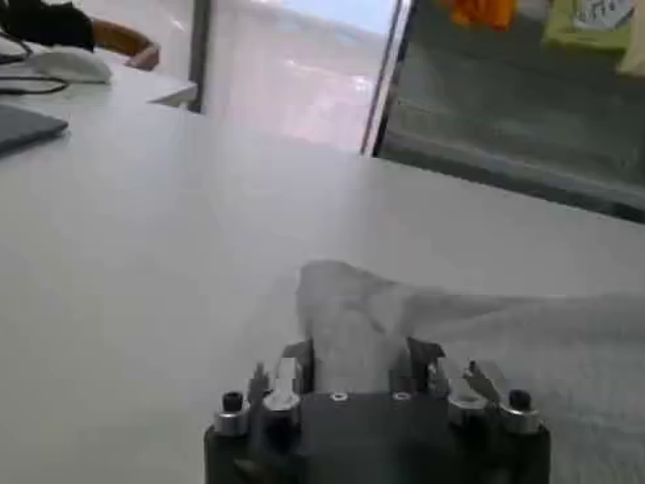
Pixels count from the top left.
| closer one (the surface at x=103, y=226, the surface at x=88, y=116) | The surface at x=103, y=226. |
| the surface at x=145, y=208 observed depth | 33 centimetres. |
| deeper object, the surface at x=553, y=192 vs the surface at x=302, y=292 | The surface at x=553, y=192. |
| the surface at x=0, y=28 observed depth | 134 centimetres. |
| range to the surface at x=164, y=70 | 173 centimetres. |
